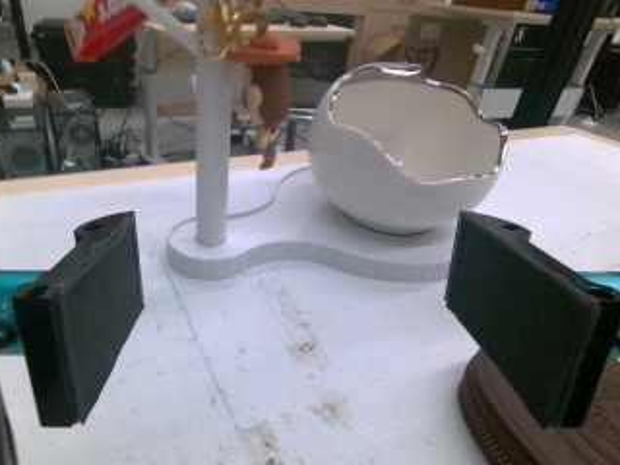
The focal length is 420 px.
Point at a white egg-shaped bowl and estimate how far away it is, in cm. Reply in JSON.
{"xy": [407, 150], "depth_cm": 36.3}
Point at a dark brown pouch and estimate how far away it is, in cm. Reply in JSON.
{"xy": [512, 440], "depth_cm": 16.4}
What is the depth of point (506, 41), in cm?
209.9
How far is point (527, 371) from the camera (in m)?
0.08
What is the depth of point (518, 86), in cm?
221.5
